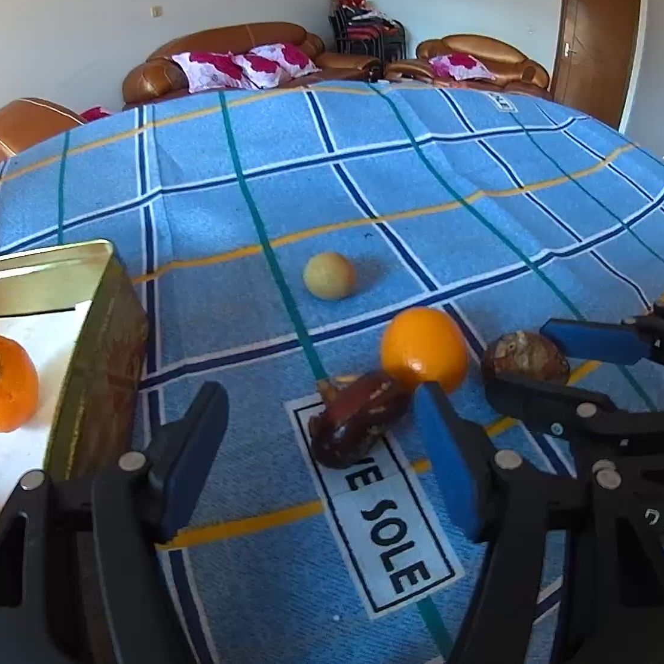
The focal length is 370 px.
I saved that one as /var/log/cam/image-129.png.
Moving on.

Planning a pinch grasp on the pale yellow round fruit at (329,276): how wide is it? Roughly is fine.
I'd say 3 cm.
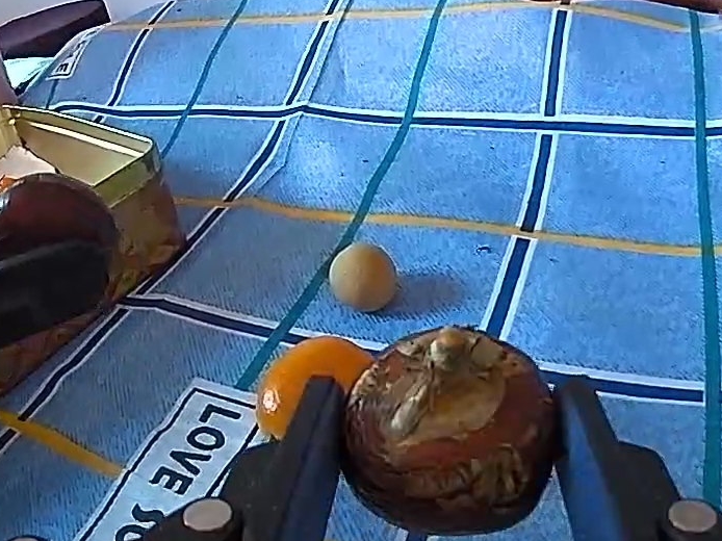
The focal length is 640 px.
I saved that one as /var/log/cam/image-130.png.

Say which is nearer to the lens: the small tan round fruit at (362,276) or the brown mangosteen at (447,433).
Should be the brown mangosteen.
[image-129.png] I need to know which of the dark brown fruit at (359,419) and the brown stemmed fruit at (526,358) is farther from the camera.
I think the brown stemmed fruit.
